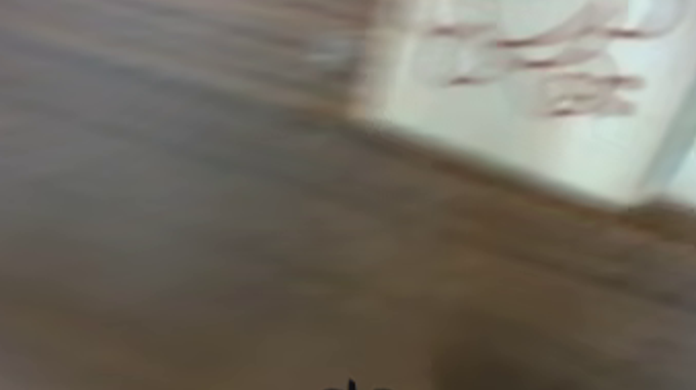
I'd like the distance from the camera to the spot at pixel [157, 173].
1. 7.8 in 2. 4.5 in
2
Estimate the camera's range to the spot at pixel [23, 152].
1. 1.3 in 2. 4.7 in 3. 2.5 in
2
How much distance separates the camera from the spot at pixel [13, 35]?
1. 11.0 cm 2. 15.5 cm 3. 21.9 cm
1
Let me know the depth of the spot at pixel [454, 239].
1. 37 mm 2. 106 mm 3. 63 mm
2
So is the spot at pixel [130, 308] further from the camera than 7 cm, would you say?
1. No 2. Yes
2
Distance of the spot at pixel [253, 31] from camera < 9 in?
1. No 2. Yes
2
